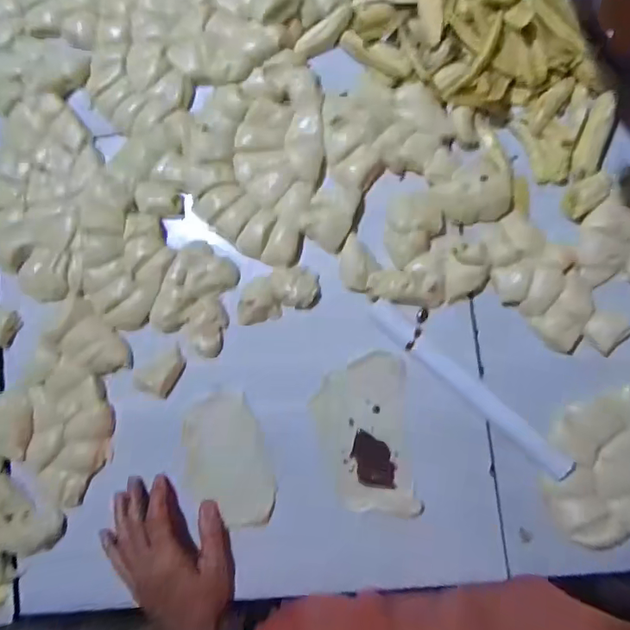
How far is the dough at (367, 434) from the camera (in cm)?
48.0
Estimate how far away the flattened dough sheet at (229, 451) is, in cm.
49.7
